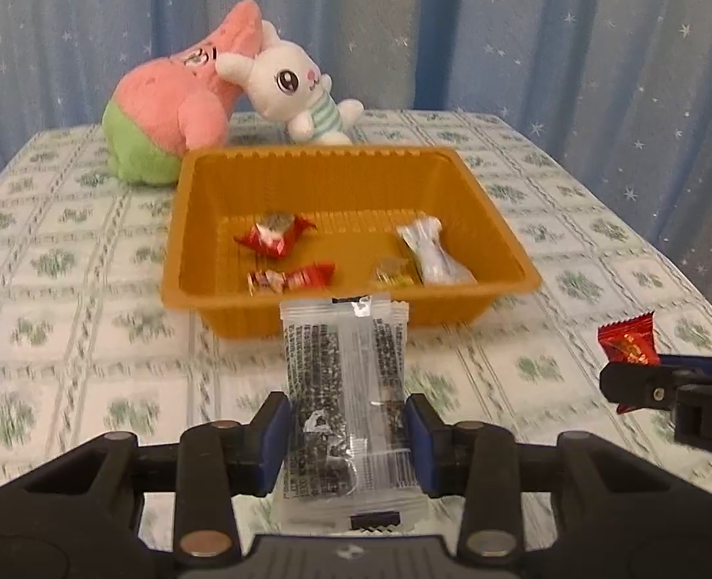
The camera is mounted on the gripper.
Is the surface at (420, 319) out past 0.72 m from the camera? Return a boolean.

False

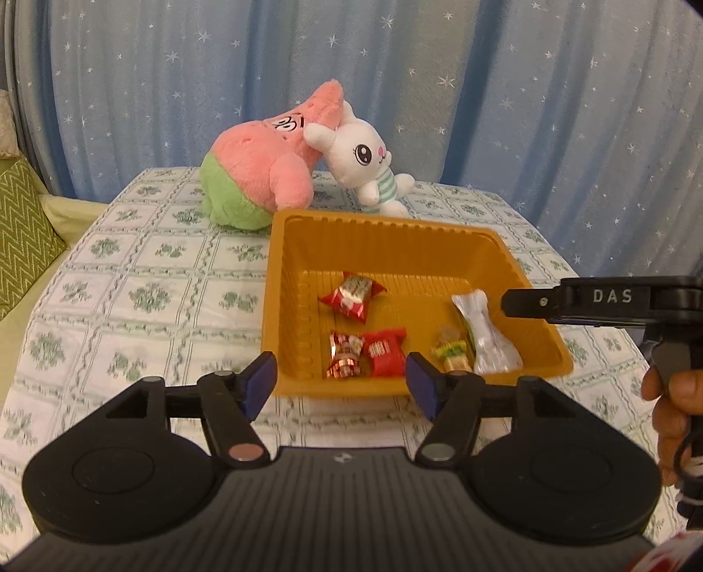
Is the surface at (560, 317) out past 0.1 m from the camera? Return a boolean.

True

